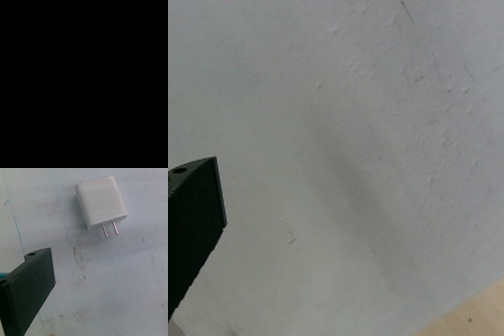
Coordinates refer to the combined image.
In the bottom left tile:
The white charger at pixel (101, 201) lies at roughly 7 inches from the camera.
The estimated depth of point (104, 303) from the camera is 8 inches.
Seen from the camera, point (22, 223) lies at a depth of 8 inches.
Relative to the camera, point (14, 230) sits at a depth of 8 inches.
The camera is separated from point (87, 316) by 8 inches.
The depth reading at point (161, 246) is 8 inches.
